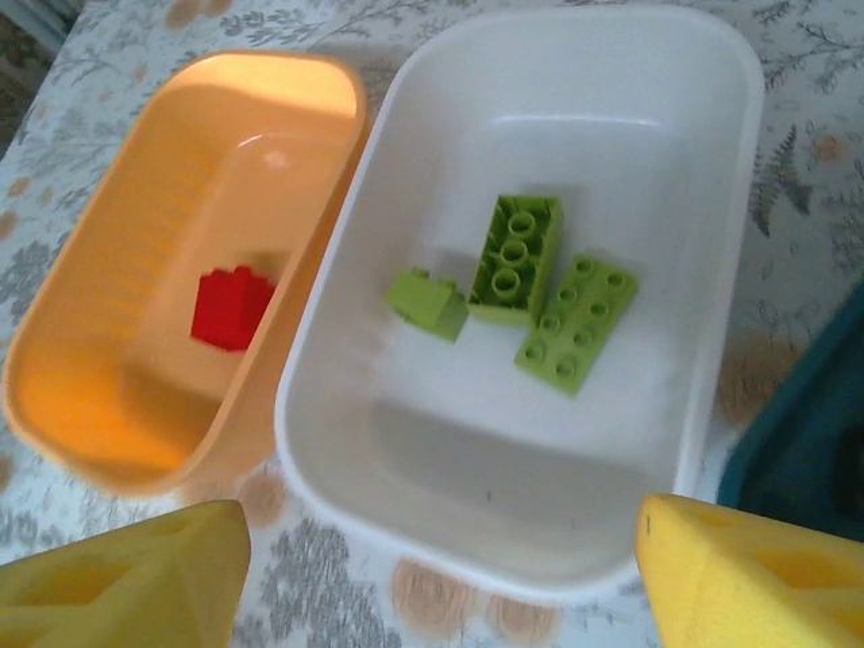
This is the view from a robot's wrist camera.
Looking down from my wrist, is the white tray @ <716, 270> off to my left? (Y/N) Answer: N
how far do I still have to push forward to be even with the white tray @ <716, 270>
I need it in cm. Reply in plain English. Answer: In the pointing direction, the distance still to close between the jaws and the white tray @ <716, 270> is 10.4 cm.
